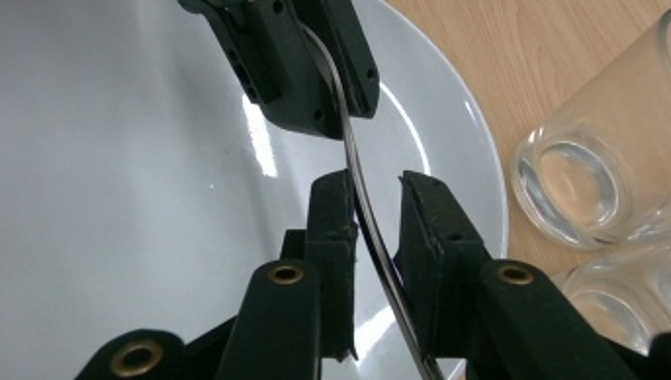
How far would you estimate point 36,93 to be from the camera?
0.144m

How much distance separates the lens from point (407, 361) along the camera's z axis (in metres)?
0.136

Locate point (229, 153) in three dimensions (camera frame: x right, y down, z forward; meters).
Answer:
(-0.040, -0.014, 0.160)

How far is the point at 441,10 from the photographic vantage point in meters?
0.239

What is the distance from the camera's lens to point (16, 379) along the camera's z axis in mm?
109

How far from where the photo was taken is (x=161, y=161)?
0.152 metres

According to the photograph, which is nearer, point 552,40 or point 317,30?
point 317,30

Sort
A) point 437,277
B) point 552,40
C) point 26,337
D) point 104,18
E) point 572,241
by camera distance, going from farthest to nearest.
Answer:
point 552,40 > point 572,241 > point 104,18 > point 26,337 > point 437,277

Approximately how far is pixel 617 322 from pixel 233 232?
0.163 metres

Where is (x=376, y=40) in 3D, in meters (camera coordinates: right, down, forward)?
(0.019, -0.068, 0.191)

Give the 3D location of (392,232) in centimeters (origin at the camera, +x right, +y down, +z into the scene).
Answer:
(2.2, 1.6, 16.5)

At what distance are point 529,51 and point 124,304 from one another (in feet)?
0.796

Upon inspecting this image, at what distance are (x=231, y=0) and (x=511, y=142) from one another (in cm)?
16.6

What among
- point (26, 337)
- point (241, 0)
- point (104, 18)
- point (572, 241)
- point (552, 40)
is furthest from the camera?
point (552, 40)

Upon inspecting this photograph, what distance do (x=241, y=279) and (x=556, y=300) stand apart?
104 mm

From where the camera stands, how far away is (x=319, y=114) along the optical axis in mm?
112

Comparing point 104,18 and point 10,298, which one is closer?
point 10,298

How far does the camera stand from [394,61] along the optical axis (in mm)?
190

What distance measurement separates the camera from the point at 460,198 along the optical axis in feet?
0.554

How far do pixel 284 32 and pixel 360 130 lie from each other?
8.6cm

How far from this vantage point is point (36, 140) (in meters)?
0.140

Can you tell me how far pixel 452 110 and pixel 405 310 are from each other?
0.401 feet

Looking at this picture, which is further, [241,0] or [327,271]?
[241,0]
